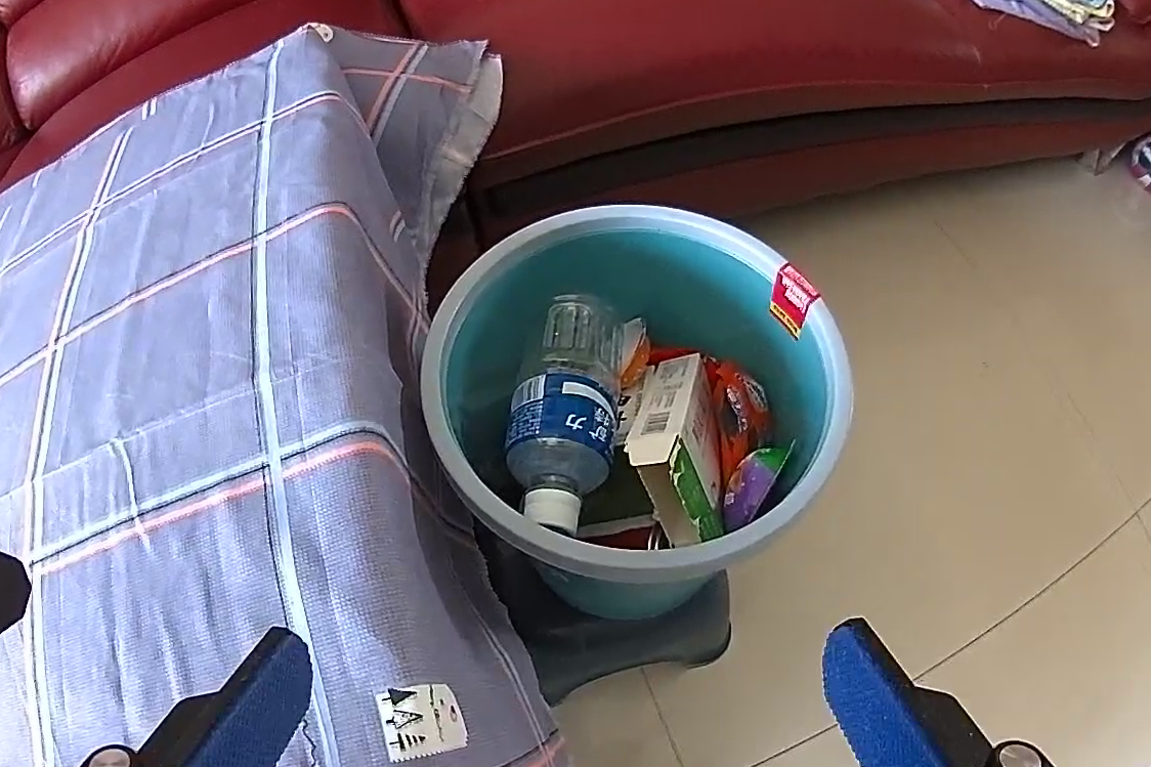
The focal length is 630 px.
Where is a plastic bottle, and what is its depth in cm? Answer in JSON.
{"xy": [560, 419], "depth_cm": 34.7}
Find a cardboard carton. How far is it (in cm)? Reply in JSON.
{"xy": [679, 441], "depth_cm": 33.9}
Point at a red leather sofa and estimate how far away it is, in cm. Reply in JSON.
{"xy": [679, 0], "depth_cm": 57.0}
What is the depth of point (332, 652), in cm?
22.1
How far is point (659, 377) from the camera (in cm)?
43.3
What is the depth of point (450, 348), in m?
0.35
